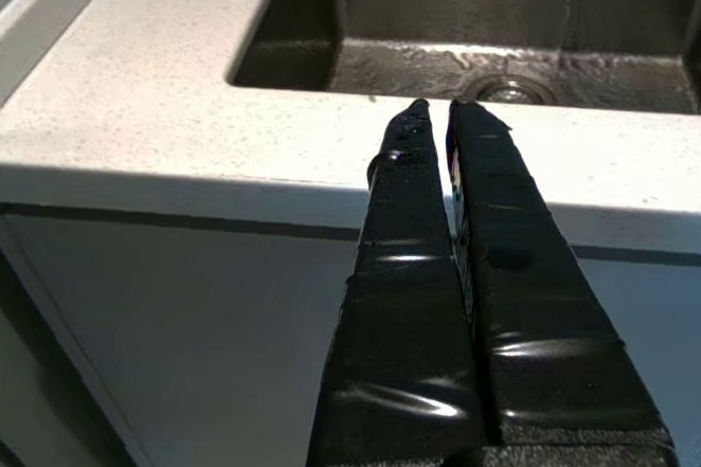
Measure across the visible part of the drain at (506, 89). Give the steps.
Physical size: about 10.1 cm
Edges: (469, 87), (550, 92)
Apparent size = sqrt((550 - 469)^2 + (92 - 87)^2) = 81 px
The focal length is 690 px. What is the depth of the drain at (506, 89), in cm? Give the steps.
Distance = focal length * physical size / apparent size = 690 * 10.1 / 81 = 86.0 cm
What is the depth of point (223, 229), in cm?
50.5
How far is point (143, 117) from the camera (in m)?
0.499
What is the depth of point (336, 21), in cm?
90.4
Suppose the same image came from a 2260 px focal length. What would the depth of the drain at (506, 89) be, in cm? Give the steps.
Distance = focal length * physical size / apparent size = 2260 * 10.1 / 81 = 281.8 cm
